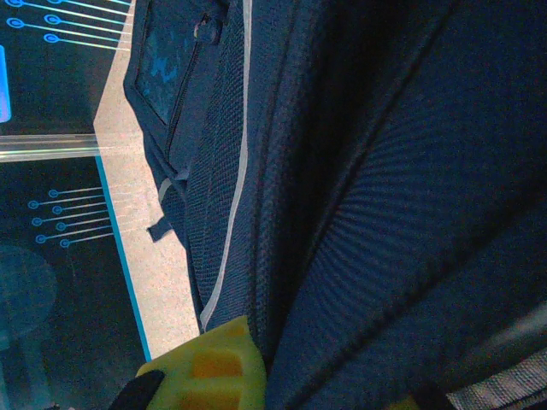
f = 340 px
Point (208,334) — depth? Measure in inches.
3.1 inches
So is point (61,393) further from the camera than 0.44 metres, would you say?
yes
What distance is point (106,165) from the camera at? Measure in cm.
67.4 centimetres
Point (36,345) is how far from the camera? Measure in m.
0.629 metres
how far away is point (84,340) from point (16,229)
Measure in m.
0.260 metres
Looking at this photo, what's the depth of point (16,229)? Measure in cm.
65.8 centimetres
